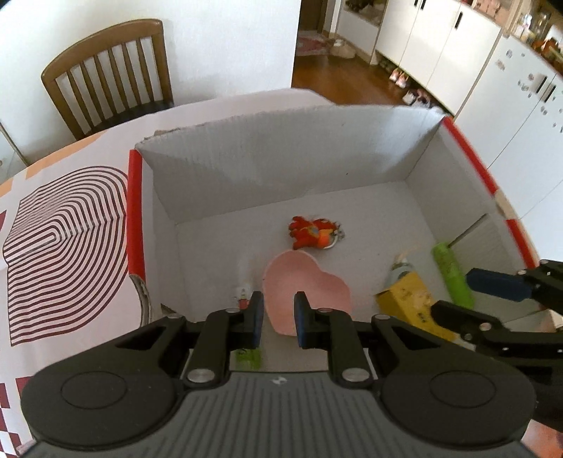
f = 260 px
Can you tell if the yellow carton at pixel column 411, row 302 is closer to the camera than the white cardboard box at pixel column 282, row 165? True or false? true
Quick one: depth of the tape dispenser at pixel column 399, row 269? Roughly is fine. 230 mm
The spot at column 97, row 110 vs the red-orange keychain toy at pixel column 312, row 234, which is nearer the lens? the red-orange keychain toy at pixel column 312, row 234
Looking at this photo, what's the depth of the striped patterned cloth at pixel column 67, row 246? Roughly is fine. 220 mm
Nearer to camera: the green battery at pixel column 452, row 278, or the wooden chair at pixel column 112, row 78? the green battery
